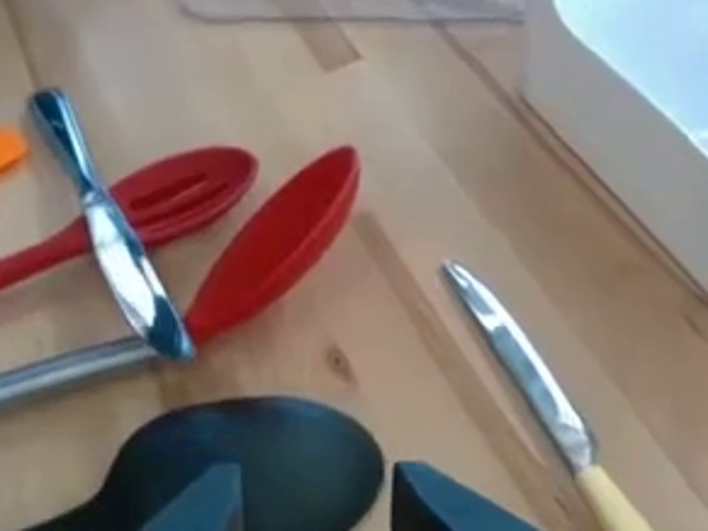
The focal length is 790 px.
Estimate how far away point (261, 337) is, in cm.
33.6
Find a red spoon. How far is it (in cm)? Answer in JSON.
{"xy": [278, 244], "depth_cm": 31.3}
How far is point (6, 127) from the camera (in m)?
0.421
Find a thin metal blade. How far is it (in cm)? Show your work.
Pixel: (512, 347)
Endpoints: (455, 263), (591, 465)
Apparent size = √((591 − 455)² + (465 − 263)²) = 244 px
True size ≈ 10.2 cm
Depth = focal length × true size ÷ apparent size = 790 × 10.2 ÷ 244 = 33.0 cm
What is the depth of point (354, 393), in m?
0.317
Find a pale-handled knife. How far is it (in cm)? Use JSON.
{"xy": [577, 444], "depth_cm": 29.3}
